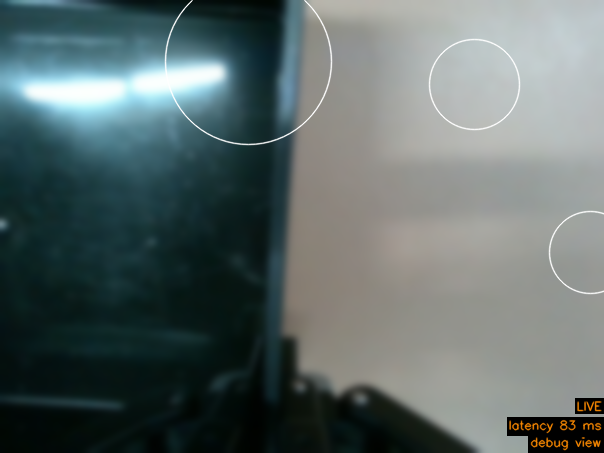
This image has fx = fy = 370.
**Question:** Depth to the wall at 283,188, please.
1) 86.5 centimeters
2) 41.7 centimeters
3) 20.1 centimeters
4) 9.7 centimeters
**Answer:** 4) 9.7 centimeters

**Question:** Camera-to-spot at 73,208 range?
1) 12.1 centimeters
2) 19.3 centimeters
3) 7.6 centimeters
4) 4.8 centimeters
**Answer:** 2) 19.3 centimeters

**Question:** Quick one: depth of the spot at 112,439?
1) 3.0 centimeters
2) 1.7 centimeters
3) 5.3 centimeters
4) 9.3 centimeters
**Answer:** 4) 9.3 centimeters

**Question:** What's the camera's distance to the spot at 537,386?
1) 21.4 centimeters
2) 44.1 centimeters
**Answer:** 1) 21.4 centimeters

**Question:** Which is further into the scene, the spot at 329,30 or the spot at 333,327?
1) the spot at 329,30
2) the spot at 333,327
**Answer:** 2) the spot at 333,327

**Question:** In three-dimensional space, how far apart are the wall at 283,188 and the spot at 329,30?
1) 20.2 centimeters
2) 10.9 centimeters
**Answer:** 2) 10.9 centimeters

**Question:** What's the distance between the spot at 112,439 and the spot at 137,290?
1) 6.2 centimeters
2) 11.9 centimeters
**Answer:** 2) 11.9 centimeters

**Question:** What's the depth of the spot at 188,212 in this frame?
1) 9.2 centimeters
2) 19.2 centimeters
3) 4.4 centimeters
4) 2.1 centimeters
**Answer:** 2) 19.2 centimeters

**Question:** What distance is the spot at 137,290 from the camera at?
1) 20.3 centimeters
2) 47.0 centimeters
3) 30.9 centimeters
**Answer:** 1) 20.3 centimeters

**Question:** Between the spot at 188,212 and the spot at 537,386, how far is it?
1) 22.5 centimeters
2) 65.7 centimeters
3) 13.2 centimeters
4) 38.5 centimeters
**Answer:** 1) 22.5 centimeters

